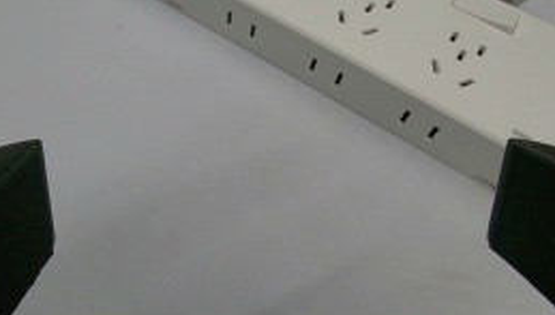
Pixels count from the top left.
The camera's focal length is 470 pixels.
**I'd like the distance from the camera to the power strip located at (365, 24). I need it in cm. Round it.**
20cm

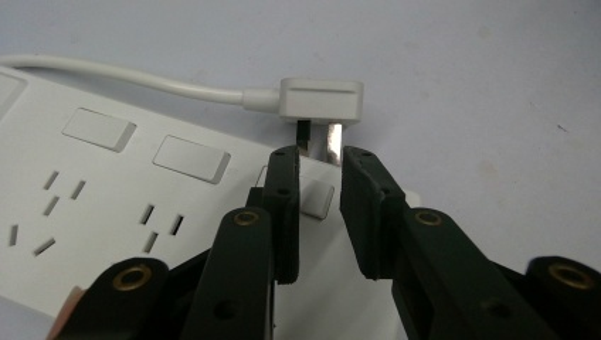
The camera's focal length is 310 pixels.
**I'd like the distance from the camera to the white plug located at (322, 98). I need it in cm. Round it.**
12cm

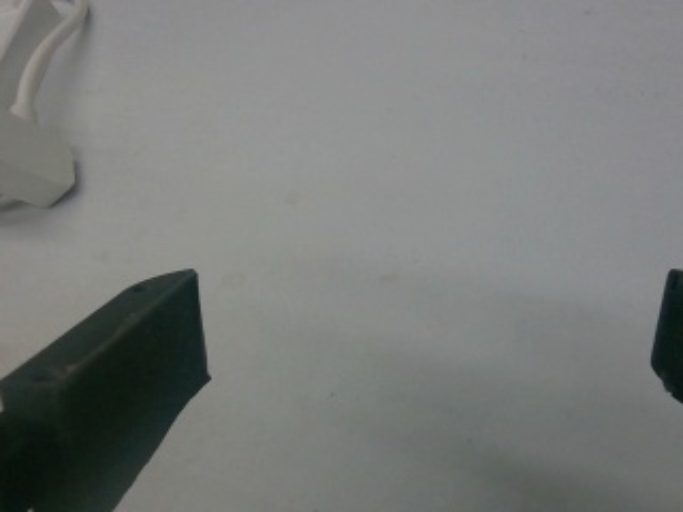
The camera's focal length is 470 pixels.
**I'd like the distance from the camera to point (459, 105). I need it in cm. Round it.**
22cm

